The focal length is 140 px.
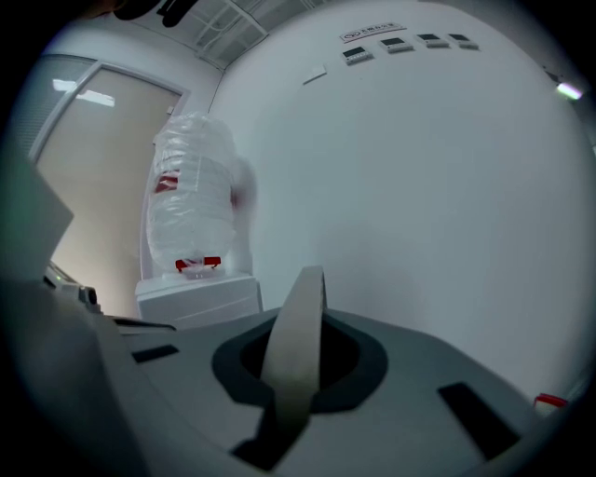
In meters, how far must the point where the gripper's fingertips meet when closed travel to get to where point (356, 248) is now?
0.179

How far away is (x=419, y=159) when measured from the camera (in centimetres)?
18.4

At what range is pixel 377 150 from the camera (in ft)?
0.735

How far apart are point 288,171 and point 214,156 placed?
208 mm

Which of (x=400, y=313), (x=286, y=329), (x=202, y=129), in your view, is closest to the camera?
(x=286, y=329)

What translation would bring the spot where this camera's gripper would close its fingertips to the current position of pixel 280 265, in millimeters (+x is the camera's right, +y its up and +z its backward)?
(-43, -17, -231)

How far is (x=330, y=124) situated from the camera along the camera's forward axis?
10.86 inches

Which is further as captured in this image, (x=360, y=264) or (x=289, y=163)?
(x=289, y=163)

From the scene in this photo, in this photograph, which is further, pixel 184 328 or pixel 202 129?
pixel 202 129

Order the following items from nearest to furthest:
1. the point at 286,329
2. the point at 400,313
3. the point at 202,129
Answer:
the point at 286,329
the point at 400,313
the point at 202,129

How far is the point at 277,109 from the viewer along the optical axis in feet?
1.222

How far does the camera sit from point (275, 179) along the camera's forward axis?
358 mm

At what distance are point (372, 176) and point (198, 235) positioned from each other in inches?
14.95

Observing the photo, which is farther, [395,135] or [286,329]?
[395,135]

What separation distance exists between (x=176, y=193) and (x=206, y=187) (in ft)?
0.239

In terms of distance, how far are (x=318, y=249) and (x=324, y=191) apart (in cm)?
12.1

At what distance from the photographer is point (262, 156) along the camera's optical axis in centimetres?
39.4

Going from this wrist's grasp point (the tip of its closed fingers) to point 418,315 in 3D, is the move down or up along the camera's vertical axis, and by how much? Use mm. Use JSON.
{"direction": "down", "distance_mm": 80}

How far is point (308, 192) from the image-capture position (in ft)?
0.992

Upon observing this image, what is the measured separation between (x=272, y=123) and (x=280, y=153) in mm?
148

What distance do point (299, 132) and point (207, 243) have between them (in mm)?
363

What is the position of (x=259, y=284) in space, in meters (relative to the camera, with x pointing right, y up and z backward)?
(-0.118, -0.134, -0.378)

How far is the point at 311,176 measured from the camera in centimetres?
29.9

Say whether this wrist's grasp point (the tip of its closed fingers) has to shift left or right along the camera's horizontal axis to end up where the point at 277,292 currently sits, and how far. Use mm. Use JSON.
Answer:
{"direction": "left", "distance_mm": 52}

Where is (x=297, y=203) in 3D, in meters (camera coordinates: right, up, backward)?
(-0.008, 0.078, -0.317)

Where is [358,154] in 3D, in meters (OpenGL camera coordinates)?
(0.114, 0.165, -0.243)

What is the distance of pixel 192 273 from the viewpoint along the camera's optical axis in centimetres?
27.6
